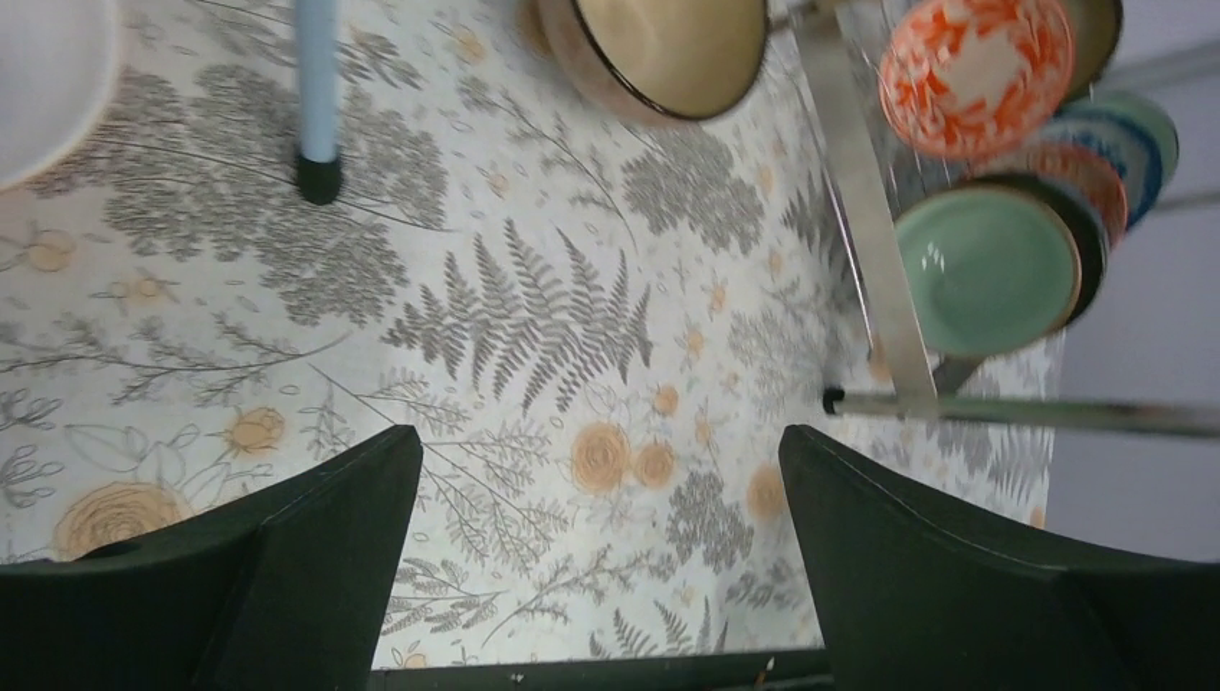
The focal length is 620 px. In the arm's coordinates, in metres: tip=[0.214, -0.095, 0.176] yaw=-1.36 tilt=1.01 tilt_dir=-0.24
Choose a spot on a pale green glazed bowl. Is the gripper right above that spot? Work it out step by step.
Pale green glazed bowl: at (984, 238)
Where the gripper would land: (397, 389)
Offset right in the image: about 0.356 m
Offset up in the image: about 0.093 m
Image right, in the arm's axes = (cos(yaw), sin(yaw)) = (cos(-1.36), sin(-1.36)) = (0.209, -0.978)
Image up, in the arm's axes = (-sin(yaw), cos(yaw)) = (0.978, 0.209)
Move = offset right * image right + offset up * image up = 0.356 * (0.209, -0.978) + 0.093 * (0.978, 0.209) = (0.165, -0.329) m
Goal = tip + move = (0.214, -0.095) + (0.165, -0.329) = (0.379, -0.424) m
Length of the move = sqrt(0.165^2 + (-0.329)^2) = 0.368 m
Lined up (within 0.02 m)? 0.368 >= 0.02, so no
